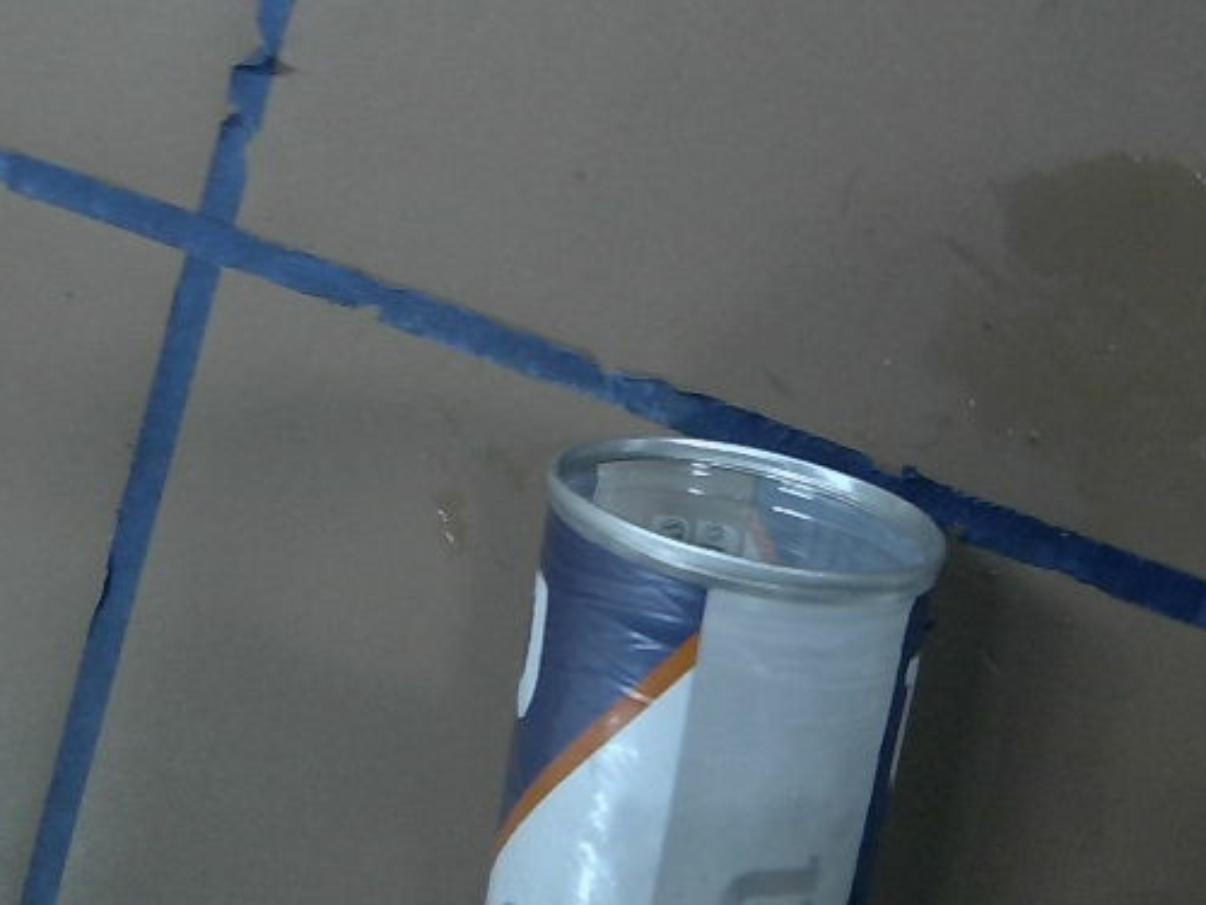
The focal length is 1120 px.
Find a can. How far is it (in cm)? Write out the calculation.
Pixel: (724, 713)
Endpoints: (526, 661), (903, 719)
Size in pixels = √((903 - 526)² + (719 - 661)²) = 381 px
Real size ≈ 6.9 cm
Distance from the camera = focal length · real size / size in pixels = 1120 · 6.9 / 381 = 20.3 cm
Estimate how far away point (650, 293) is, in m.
0.253
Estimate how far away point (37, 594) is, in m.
0.295
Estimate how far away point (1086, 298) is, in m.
0.234
